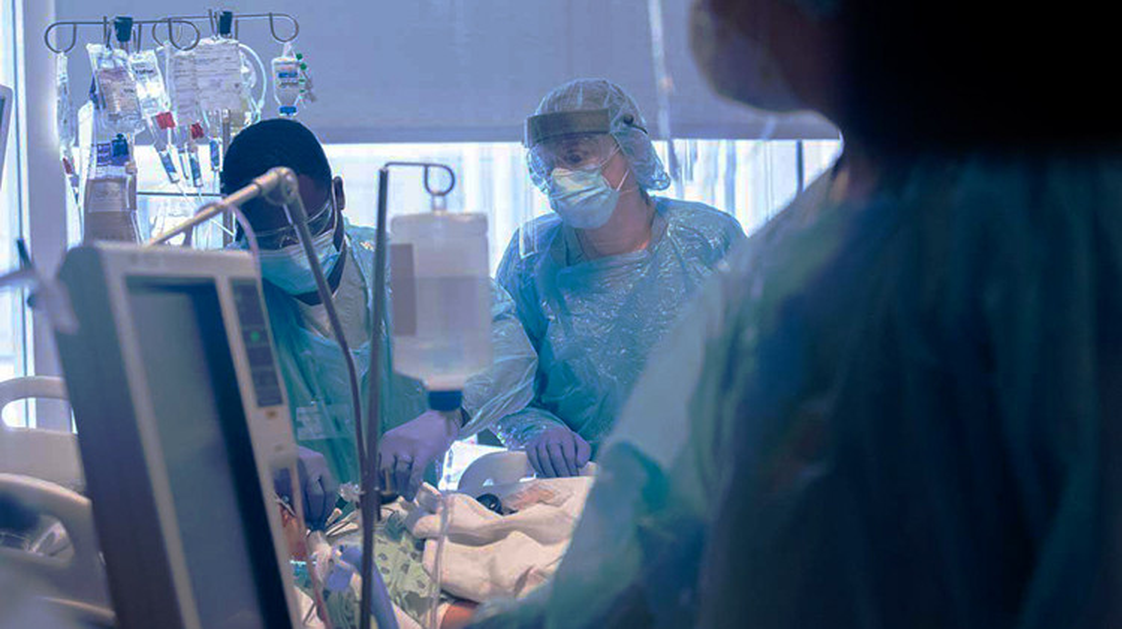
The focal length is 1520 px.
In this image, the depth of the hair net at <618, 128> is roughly 9.3 feet.
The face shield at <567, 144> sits 9.2 feet from the camera.
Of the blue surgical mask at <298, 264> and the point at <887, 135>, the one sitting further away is the blue surgical mask at <298, 264>.
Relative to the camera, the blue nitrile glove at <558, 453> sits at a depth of 8.2 feet.
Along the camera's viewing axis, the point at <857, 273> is 4.5 feet out.
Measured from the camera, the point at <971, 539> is 4.4 feet away.
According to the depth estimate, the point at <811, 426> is 4.5 feet from the camera.
